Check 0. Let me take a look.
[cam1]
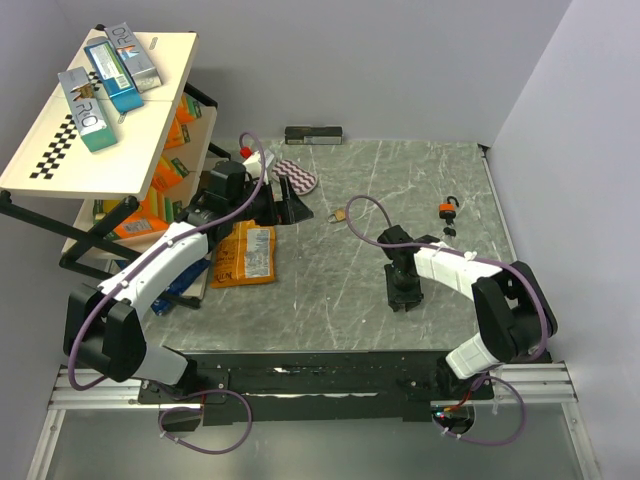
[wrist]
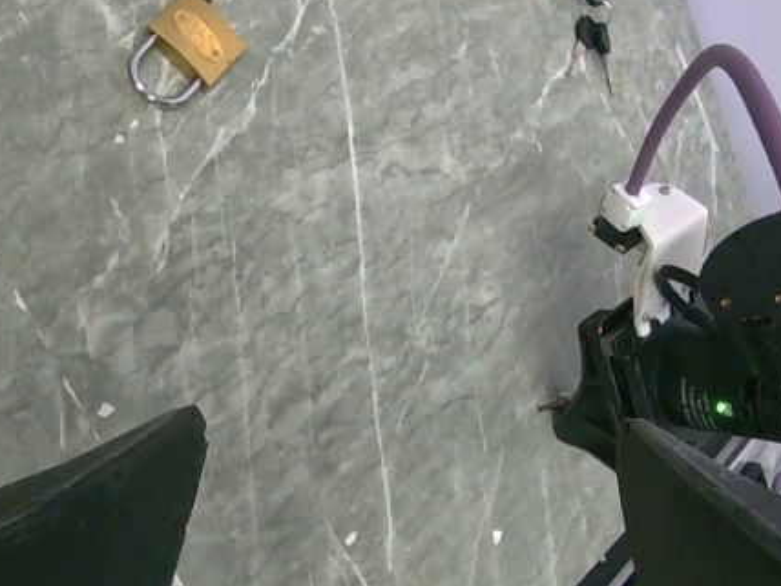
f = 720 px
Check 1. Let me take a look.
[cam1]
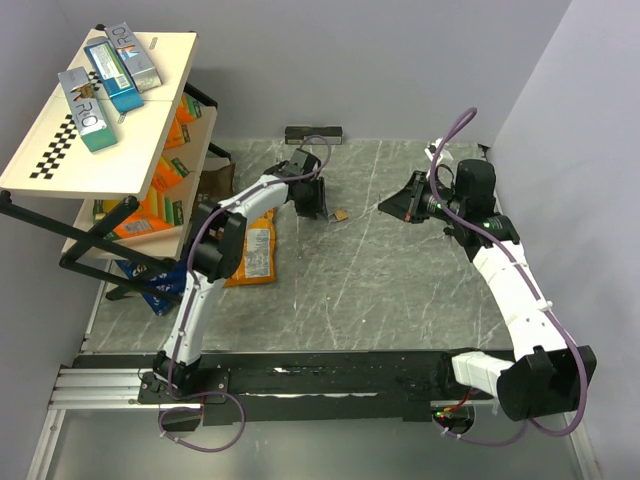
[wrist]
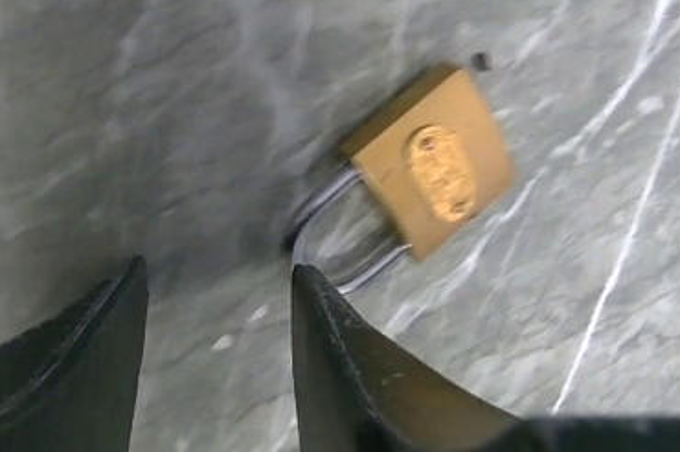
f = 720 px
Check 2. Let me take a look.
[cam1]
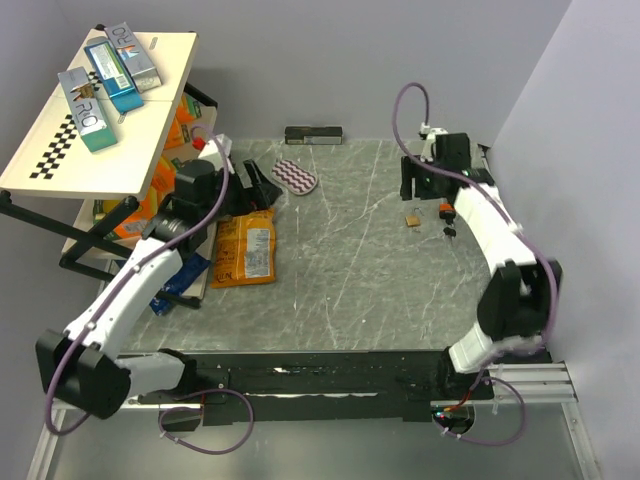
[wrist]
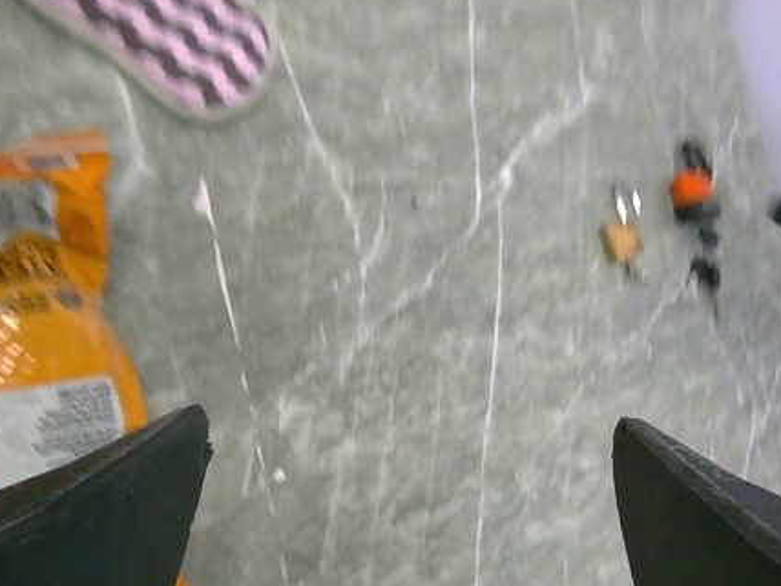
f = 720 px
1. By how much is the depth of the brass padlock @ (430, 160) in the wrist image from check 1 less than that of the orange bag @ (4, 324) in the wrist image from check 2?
14.7 centimeters
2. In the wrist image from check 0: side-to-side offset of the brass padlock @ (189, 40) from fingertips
Left by 11.4 centimeters
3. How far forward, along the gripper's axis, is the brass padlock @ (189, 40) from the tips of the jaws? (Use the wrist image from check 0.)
Roughly 23.8 centimeters
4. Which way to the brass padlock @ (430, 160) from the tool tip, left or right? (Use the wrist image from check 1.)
Right
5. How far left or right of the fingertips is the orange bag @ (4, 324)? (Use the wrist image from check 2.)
Left by 18.1 centimeters
